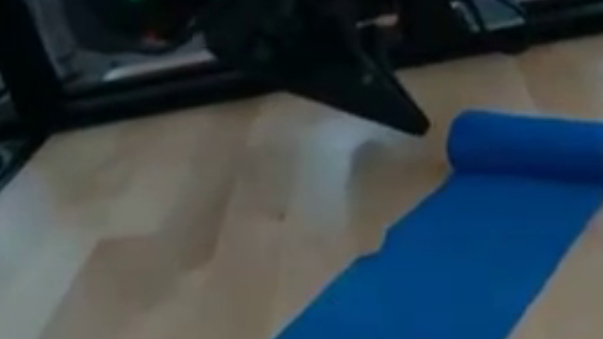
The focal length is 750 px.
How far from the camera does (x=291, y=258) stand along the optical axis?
0.42 m

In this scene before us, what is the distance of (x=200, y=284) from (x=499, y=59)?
34.5cm

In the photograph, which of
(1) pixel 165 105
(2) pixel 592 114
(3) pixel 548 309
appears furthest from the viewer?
(1) pixel 165 105

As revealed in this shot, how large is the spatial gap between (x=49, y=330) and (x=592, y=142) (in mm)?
312

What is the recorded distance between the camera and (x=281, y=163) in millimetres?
540

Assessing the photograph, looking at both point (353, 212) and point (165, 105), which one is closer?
point (353, 212)

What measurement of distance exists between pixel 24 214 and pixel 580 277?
400mm

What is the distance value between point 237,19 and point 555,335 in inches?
9.26

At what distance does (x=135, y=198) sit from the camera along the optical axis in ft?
1.79

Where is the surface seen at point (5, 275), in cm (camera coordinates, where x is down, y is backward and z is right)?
(6.7, -48.4, -18.2)

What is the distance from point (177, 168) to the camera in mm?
576

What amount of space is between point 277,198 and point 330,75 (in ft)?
0.30

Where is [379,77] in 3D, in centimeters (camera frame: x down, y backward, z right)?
(-5.2, -44.1, 4.6)

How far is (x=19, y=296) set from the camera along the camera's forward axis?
0.46 metres

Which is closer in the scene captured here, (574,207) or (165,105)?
(574,207)

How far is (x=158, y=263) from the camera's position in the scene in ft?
1.48

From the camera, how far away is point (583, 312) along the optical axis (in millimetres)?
318

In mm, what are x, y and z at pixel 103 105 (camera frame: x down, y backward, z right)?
(-56, -712, -177)

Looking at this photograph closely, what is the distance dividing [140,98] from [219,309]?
1.173ft

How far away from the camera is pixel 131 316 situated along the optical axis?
406 mm

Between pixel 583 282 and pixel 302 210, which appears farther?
pixel 302 210

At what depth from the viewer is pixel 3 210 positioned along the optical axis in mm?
584

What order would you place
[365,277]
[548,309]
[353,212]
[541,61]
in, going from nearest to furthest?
1. [548,309]
2. [365,277]
3. [353,212]
4. [541,61]
